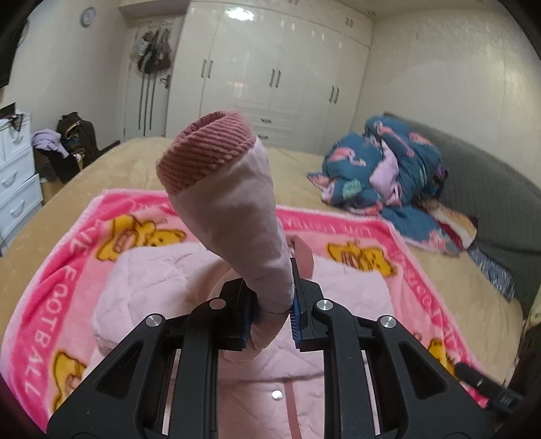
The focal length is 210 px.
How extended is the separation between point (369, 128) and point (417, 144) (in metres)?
0.446

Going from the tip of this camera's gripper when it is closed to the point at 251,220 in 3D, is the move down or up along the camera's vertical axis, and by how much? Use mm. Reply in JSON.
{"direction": "up", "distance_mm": 33}

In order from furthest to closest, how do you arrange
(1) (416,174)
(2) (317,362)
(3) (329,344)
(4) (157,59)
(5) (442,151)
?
(4) (157,59)
(5) (442,151)
(1) (416,174)
(2) (317,362)
(3) (329,344)

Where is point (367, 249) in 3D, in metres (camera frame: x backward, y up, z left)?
(-0.604, -0.108, -0.308)

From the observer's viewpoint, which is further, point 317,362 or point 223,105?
point 223,105

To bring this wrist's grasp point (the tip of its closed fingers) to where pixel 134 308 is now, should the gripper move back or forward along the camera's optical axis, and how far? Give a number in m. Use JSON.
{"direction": "forward", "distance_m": 0.106}

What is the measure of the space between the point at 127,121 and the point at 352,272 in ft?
10.979

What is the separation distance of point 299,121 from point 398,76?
1.397 metres

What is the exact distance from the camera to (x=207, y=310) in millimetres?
73

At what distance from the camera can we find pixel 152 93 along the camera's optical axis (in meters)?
2.173

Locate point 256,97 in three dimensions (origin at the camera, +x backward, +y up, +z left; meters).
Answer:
(-2.157, 1.380, 0.162)

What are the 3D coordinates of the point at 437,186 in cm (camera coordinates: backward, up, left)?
(-109.2, 19.5, -115.7)

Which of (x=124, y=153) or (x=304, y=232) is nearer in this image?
(x=304, y=232)

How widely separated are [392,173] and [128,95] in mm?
3296

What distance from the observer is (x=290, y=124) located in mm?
2429

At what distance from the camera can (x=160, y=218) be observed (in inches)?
20.04

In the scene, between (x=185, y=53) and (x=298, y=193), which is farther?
(x=185, y=53)

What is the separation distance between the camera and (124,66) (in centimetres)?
183.8

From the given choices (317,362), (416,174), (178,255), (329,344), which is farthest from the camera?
(416,174)

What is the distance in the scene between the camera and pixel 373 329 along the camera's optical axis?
0.064 meters

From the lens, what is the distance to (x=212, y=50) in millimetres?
1722

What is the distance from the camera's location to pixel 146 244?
16.62 inches

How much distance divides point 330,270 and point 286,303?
1.316 ft

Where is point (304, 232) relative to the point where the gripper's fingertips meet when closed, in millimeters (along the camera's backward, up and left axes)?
(-475, -16, -100)

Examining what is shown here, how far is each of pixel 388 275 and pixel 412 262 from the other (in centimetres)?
17.1

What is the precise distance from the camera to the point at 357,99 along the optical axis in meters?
2.369

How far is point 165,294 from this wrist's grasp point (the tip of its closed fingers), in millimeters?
227
